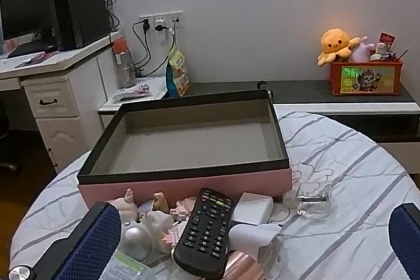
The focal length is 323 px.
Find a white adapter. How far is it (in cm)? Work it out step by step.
Position in the image: (254, 207)
Edge pixels: (236, 206), (271, 213)
Size in pixels = sqrt((271 - 236)^2 + (213 - 206)^2) = 36 px
Physical size ≈ 4.2 cm
Distance from the camera = focal length * physical size / size in pixels = 323 * 4.2 / 36 = 37.7 cm
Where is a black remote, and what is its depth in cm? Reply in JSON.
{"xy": [204, 229], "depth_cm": 29.8}
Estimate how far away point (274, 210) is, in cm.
38.4
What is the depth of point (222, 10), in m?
1.53
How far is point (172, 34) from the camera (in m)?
1.59
